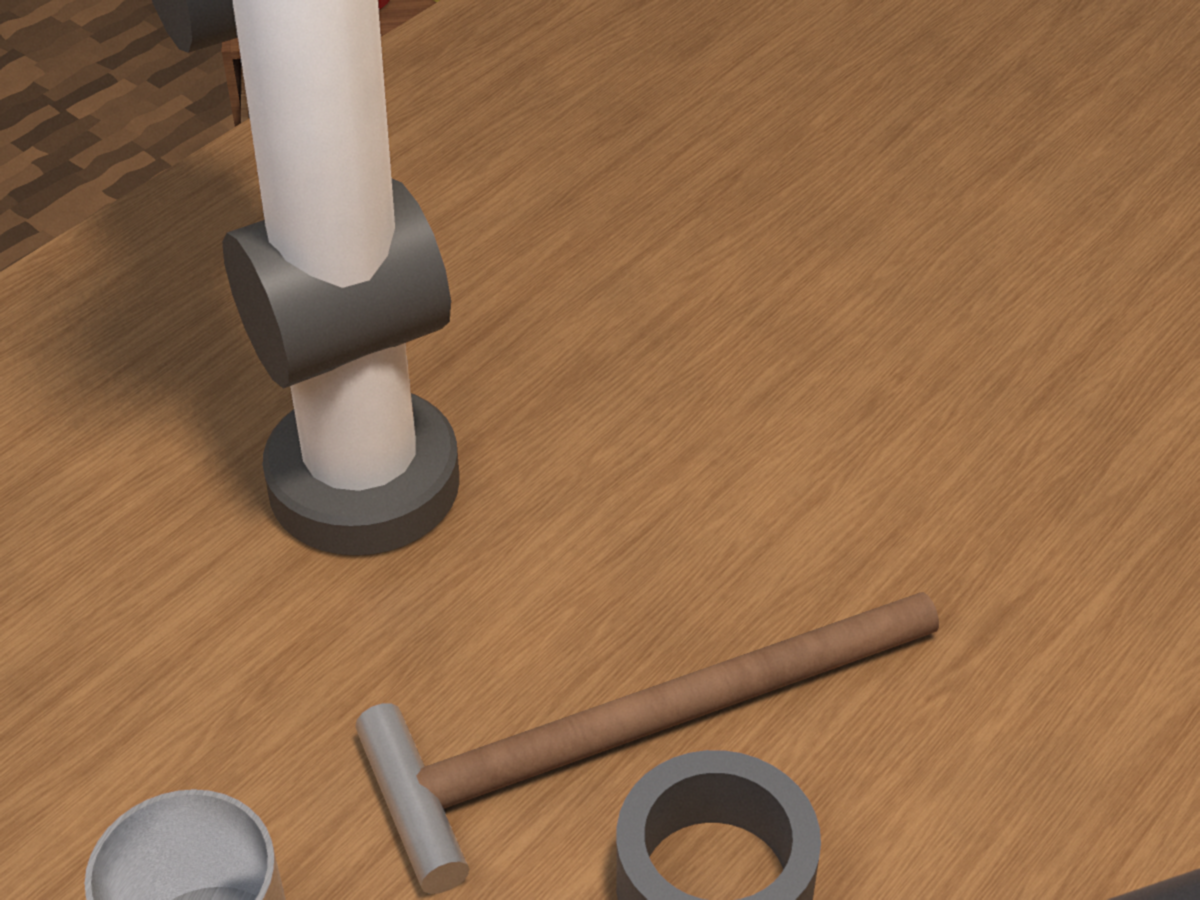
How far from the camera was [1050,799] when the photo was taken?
1.036 meters

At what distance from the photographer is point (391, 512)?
1.138m

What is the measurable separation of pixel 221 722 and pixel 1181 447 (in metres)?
0.628

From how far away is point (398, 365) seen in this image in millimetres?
1103

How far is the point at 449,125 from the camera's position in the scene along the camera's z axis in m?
1.462

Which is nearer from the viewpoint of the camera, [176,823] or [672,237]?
[176,823]

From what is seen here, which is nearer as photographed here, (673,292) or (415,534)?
(415,534)

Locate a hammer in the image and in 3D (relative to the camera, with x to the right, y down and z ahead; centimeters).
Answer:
(602, 728), at (0.1, 15.3, 104.1)

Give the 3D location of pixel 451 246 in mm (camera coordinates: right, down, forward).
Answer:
(-107, -147, 1362)

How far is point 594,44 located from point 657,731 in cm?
68.5

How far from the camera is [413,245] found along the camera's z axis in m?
1.044

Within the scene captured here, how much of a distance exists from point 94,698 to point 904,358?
1.873ft

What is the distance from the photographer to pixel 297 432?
1184mm

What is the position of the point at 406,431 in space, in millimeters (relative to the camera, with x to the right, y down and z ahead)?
(-117, -11, 1144)

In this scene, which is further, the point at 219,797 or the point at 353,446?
the point at 353,446

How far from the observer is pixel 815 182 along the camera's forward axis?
4.631 ft

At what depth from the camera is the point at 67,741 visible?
106.5 cm

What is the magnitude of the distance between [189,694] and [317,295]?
0.247 meters
